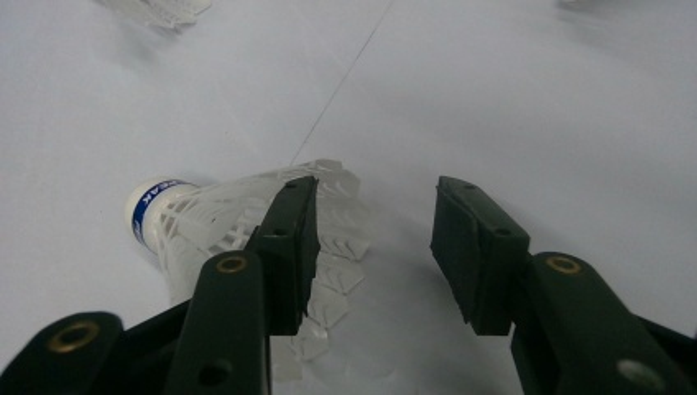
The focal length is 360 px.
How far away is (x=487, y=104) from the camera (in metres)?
0.131

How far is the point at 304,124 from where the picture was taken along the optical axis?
0.467 feet

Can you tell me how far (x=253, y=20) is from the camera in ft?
0.547

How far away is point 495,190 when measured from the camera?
120mm

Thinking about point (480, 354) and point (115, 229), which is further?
point (115, 229)

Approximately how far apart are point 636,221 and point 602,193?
1.2 cm

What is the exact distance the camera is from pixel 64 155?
0.161 metres

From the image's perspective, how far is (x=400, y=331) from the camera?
11.1 cm

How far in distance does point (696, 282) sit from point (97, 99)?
0.783 ft

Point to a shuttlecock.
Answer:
(239, 224)

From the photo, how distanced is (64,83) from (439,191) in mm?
192

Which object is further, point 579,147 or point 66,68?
point 66,68

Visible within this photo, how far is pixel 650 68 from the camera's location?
125mm

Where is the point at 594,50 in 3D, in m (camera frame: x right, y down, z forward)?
(0.091, -0.054, 0.131)

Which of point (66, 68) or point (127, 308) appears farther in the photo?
point (66, 68)

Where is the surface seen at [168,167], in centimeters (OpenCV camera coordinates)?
(-7.4, -1.3, 14.8)

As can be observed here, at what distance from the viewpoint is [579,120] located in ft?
0.404

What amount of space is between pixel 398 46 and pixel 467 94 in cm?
3.6
